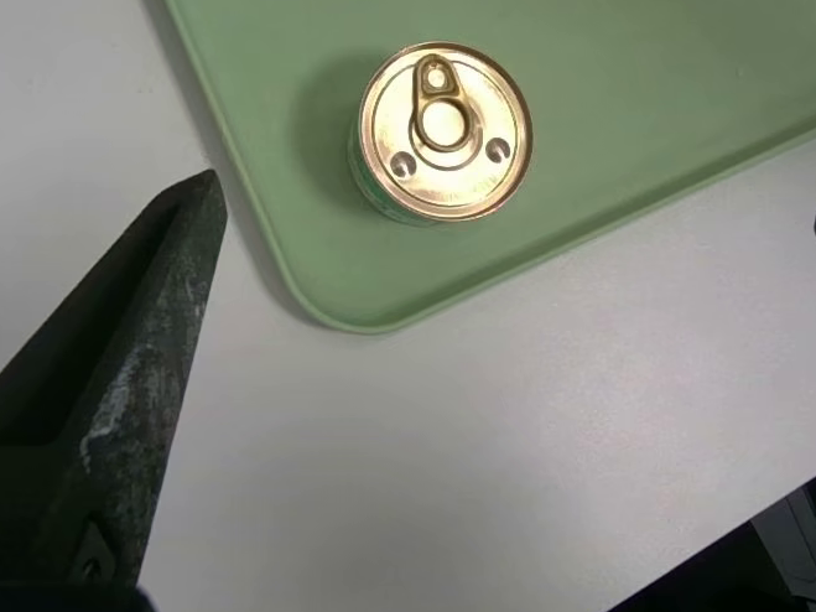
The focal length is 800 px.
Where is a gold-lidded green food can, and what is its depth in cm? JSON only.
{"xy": [443, 139], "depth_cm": 29.0}
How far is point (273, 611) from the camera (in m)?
0.287
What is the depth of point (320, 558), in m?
0.294
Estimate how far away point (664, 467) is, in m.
0.338
